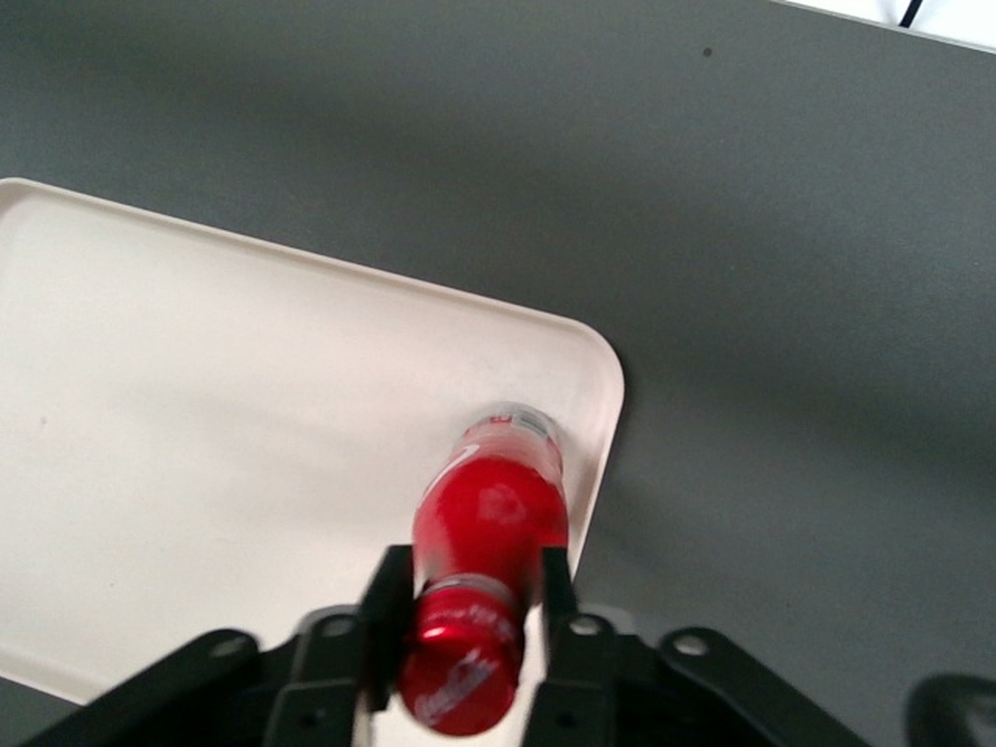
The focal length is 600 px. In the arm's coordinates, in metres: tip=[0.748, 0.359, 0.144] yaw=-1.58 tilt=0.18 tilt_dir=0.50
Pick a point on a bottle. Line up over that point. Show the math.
Bottle: at (484, 523)
Where the gripper would land: (467, 580)
Gap right in the image ≈ 0.005 m
Gap up in the image ≈ 0.015 m
Image right, in the arm's axes = (cos(yaw), sin(yaw)) = (cos(-1.58), sin(-1.58)) = (-0.009, -1.000)
Image up, in the arm's axes = (-sin(yaw), cos(yaw)) = (1.000, -0.009)
Move = gap right × image right + gap up × image up = 0.005 × (-0.009, -1.000) + 0.015 × (1.000, -0.009) = (0.015, -0.005) m
Goal = tip + move = (0.748, 0.359) + (0.015, -0.005) = (0.763, 0.354) m
Distance to move = √(0.015² + (-0.005)²) = 0.016 m
Lined up to begin with (within 0.02 m)? 0.016 < 0.02, so yes
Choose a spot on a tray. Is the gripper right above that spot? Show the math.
Tray: at (189, 452)
Where the gripper would land: (467, 580)
Gap right in the image ≈ -0.174 m
Gap up in the image ≈ 0.019 m
Image right, in the arm's axes = (cos(yaw), sin(yaw)) = (cos(-1.58), sin(-1.58)) = (-0.009, -1.000)
Image up, in the arm's axes = (-sin(yaw), cos(yaw)) = (1.000, -0.009)
Move = gap right × image right + gap up × image up = -0.174 × (-0.009, -1.000) + 0.019 × (1.000, -0.009) = (0.021, 0.174) m
Goal = tip + move = (0.748, 0.359) + (0.021, 0.174) = (0.769, 0.533) m
Distance to move = √(0.021² + 0.174²) = 0.175 m
Lined up (within 0.02 m)? 0.175 ≥ 0.02, so no
